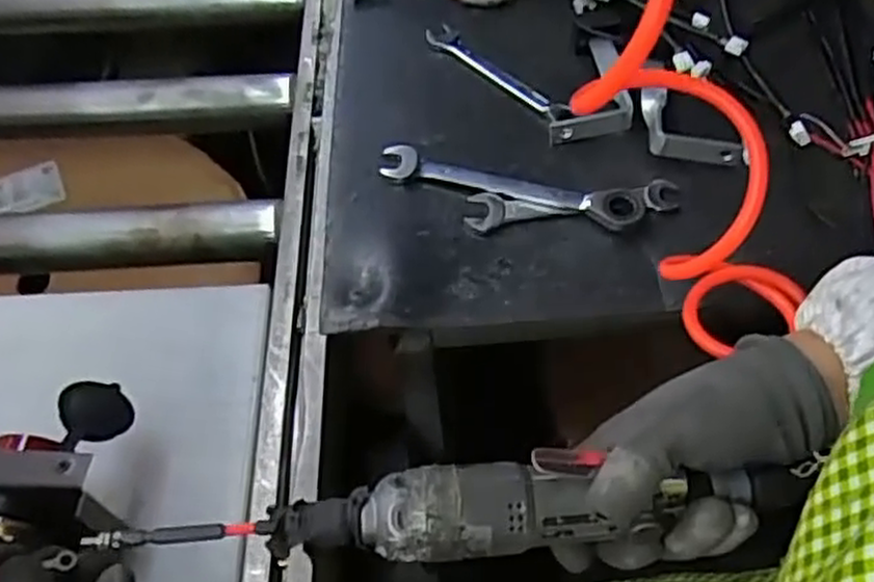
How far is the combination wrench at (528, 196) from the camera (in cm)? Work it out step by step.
Edge pixels: (377, 165), (677, 208)
Actual size across the line of sight ≈ 22.9 cm
Size in pixels = √((677 − 377)² + (208 − 165)²) = 303 px
Focal length ≈ 790 px
Depth = focal length × actual size ÷ size in pixels = 790 × 22.9 ÷ 303 = 59.7 cm
